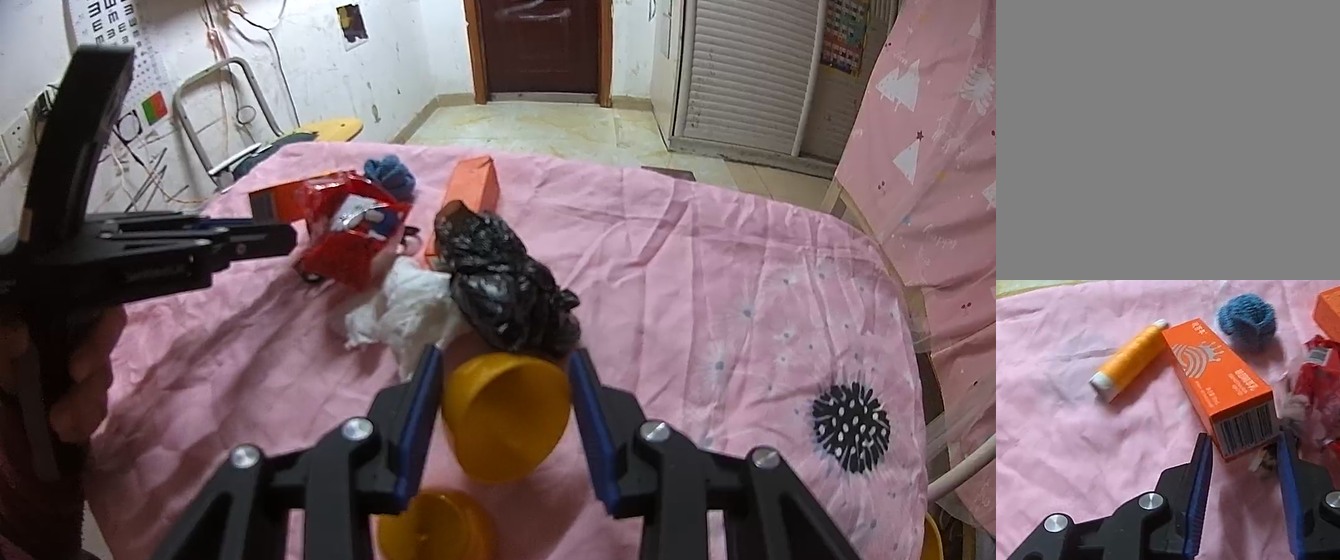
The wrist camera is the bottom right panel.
I want to know how far the orange carton at <1226, 390> is from the camera. Reply in plain English.

The orange carton at <1226, 390> sits about 11.1 centimeters away.

which is deeper the spot at pixel <998, 377> or the pink tablecloth at <1037, 476>
Reply in plain English.

The spot at pixel <998, 377> is the more distant one.

Quick one: depth of the blue yarn ball at <1246, 320>? Reply in plain English.

I'd say 16.4 centimeters.

Which is at less depth: the spot at pixel <1094, 349> or the spot at pixel <1215, 501>? Reply in plain English.

Closer: the spot at pixel <1215, 501>

The spot at pixel <1133, 474>: more than 23 centimeters from the lens or not? (yes/no)

No.

Report the depth value at the spot at pixel <1040, 337>. Reply in plain English.

About 20.1 centimeters.

What's the range from the camera to the spot at pixel <1338, 338>? Reply in plain English.

Depth: 17.5 centimeters.

Estimate the distance between the camera and the spot at pixel <1191, 473>. Reply in plain English.

Estimated at 10.0 centimeters.

